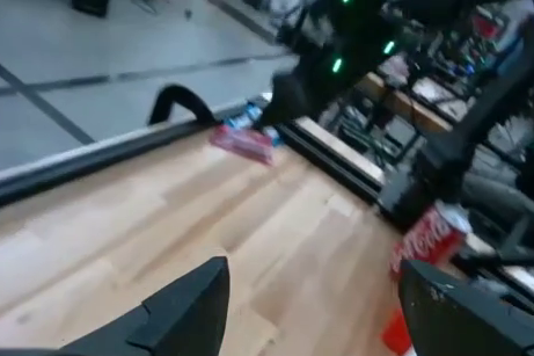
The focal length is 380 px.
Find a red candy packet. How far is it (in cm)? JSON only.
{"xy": [247, 143], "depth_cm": 64.9}
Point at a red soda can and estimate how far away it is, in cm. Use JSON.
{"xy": [434, 238], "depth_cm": 51.2}
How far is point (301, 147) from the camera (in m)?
0.734
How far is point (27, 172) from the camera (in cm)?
38.2
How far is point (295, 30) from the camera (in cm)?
44.0
